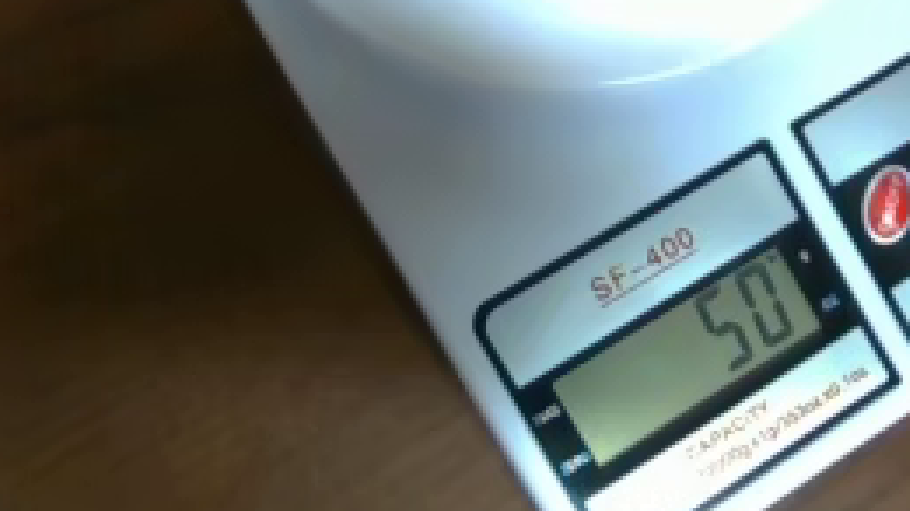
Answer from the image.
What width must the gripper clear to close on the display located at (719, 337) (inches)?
0.7 in
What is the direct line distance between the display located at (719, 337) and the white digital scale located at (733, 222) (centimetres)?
2.3 cm
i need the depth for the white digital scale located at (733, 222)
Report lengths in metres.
0.221 m
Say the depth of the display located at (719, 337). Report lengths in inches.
8.6 in
